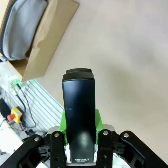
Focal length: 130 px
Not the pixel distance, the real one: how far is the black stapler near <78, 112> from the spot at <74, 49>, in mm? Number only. 236
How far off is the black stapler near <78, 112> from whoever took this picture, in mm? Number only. 109
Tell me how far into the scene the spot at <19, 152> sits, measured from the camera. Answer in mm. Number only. 78
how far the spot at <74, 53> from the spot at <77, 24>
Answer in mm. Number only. 77
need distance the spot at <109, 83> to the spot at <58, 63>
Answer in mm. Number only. 152
